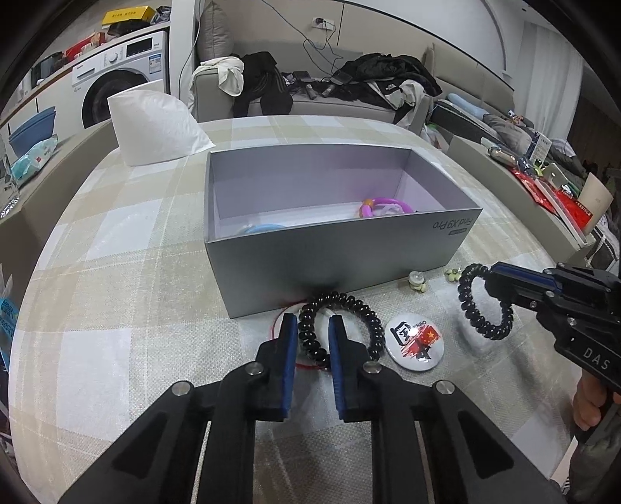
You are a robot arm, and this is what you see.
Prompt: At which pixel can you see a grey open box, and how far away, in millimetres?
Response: (333, 267), 131 mm

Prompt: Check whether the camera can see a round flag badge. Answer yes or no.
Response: Yes

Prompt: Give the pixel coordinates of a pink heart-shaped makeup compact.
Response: I can't answer that: there isn't a pink heart-shaped makeup compact in the photo.

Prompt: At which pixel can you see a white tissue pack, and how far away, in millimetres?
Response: (155, 124), 231 mm

